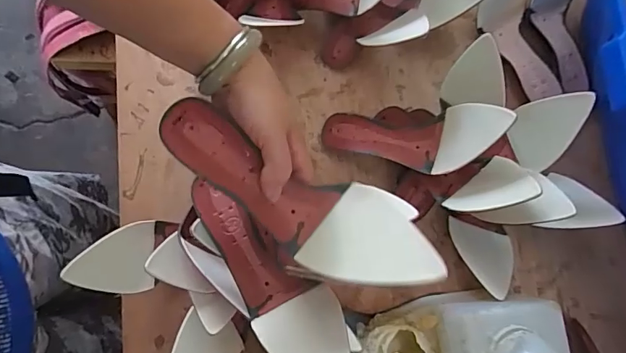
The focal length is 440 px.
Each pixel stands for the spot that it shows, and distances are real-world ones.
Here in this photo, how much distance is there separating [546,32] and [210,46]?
52.0 cm

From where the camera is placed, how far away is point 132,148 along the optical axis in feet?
1.915

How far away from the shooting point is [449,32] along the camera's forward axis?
0.649 meters

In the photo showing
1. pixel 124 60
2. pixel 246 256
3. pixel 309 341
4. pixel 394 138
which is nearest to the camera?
pixel 309 341

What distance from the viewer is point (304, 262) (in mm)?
371

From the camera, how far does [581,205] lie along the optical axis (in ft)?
1.816

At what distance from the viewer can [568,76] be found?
62.9 cm

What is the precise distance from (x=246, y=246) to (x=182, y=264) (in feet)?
0.263

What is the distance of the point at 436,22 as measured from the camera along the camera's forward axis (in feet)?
1.945

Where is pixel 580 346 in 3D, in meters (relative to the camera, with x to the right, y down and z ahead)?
(0.341, 0.217, 0.561)

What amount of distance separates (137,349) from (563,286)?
0.560 m

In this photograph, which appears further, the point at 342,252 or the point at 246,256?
the point at 246,256

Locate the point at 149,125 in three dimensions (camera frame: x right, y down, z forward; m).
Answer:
(-0.220, -0.068, 0.588)

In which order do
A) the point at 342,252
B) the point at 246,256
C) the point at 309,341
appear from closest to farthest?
the point at 342,252 → the point at 309,341 → the point at 246,256

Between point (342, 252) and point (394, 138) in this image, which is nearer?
point (342, 252)

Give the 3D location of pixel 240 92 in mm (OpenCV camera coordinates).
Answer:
(-56, -65, 341)

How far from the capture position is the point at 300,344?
401 mm

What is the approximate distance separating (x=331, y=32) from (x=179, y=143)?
358mm

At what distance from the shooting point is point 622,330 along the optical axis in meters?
0.582

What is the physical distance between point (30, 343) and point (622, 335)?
706mm

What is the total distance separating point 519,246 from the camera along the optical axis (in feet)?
1.970

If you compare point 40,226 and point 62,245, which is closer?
point 40,226

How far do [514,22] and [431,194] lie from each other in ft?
0.967
